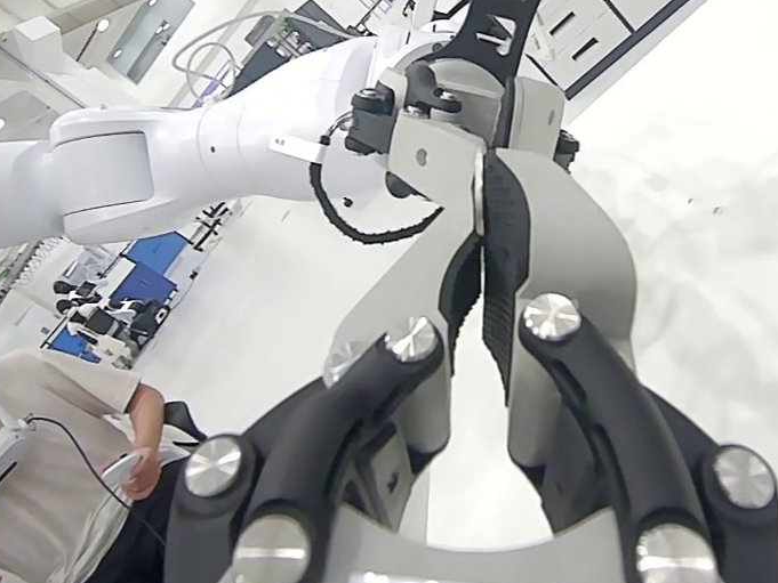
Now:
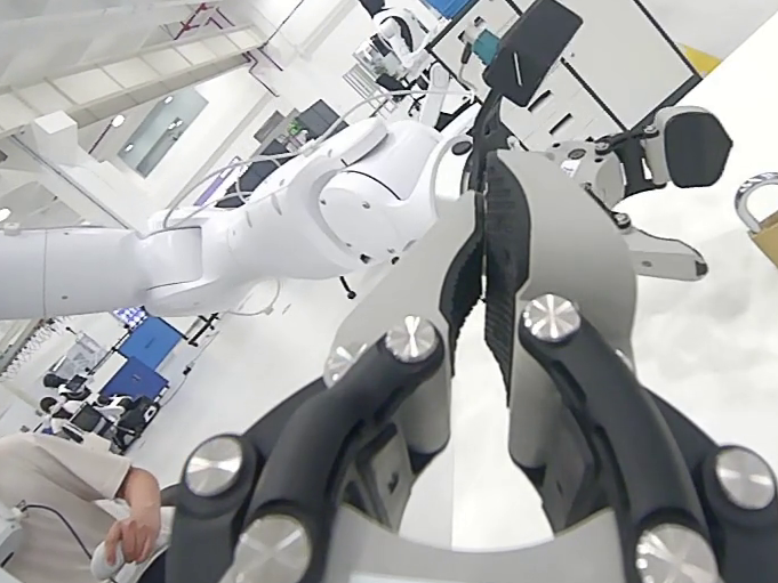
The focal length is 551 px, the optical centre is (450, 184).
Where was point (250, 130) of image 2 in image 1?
[241, 33]
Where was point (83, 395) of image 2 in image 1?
[95, 299]
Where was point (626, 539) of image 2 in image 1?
on the gripper
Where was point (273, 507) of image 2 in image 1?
on the gripper
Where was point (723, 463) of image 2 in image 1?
on the gripper
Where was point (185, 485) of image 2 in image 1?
on the gripper
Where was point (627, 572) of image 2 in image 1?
on the gripper
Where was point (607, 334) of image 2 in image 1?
on the gripper
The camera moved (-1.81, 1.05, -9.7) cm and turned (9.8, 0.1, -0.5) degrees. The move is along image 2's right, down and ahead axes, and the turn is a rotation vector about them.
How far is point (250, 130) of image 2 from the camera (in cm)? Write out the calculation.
In image 1: (241, 33)
Lens distortion: small
Corrected for the turn = (241, 33) rotated by (-9.8, -0.1, 0.5) degrees = (247, 129)
Shift in x = 247 - 250 = -3 px, too small to triangulate
Depth by eye ≈ 571.2 cm
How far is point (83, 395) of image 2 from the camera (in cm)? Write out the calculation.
In image 1: (95, 299)
Lens distortion: too large to triangulate
Depth by eye ≈ 403.0 cm
